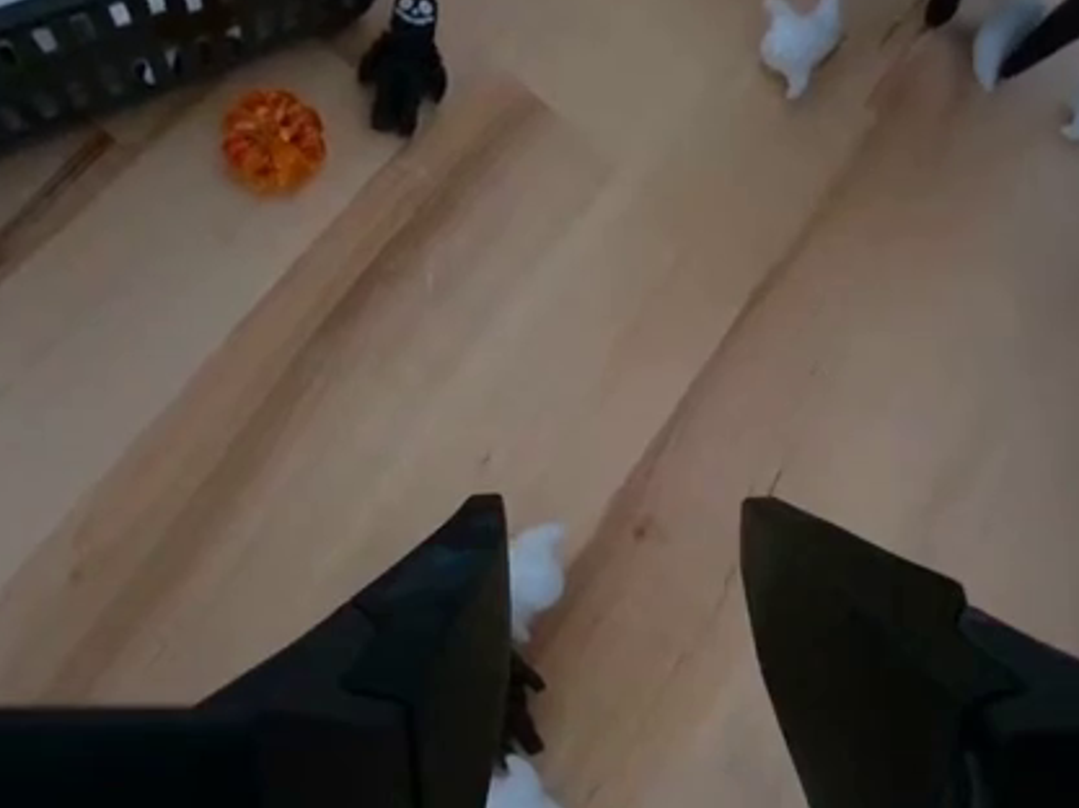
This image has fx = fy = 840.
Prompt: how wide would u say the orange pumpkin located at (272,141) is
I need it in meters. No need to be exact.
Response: 0.02 meters

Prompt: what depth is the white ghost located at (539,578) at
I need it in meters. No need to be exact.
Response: 0.18 meters

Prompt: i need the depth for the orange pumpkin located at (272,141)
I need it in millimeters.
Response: 191 millimeters

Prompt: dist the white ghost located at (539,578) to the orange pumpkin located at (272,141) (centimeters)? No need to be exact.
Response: 12 centimeters

